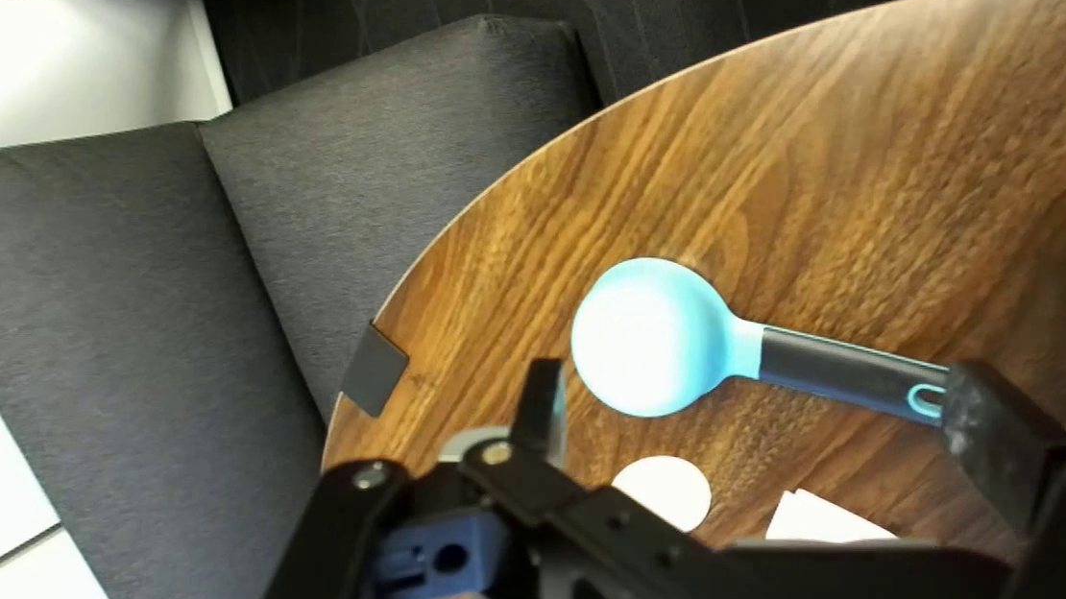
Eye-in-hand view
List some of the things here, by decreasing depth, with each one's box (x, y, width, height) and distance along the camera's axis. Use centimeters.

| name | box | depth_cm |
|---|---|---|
| white paper | [765, 490, 130, 53] | 28.7 |
| light blue ladle | [571, 258, 376, 167] | 25.2 |

